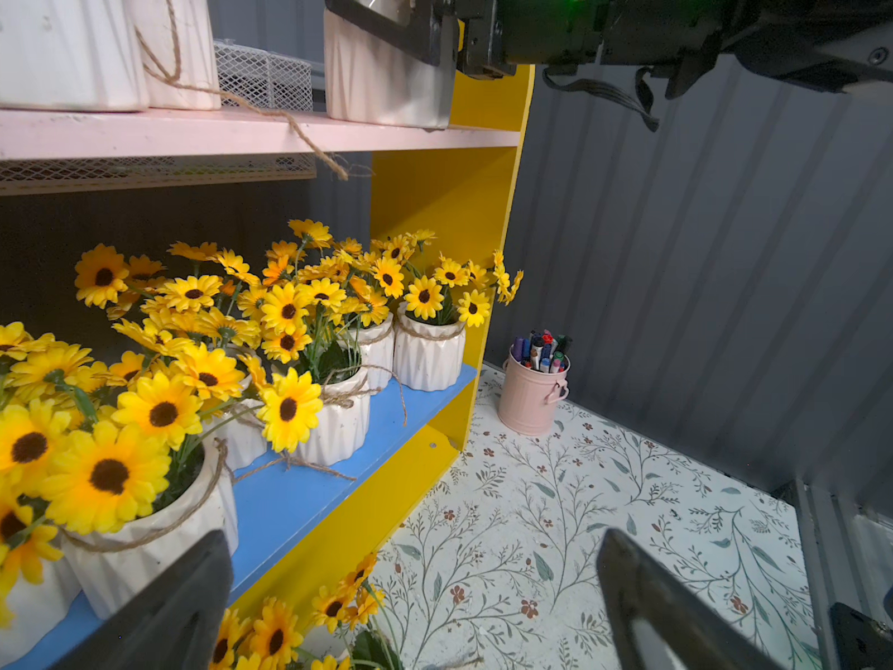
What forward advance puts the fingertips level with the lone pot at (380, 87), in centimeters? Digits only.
20.9
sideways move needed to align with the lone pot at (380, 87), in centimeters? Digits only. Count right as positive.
-1.9
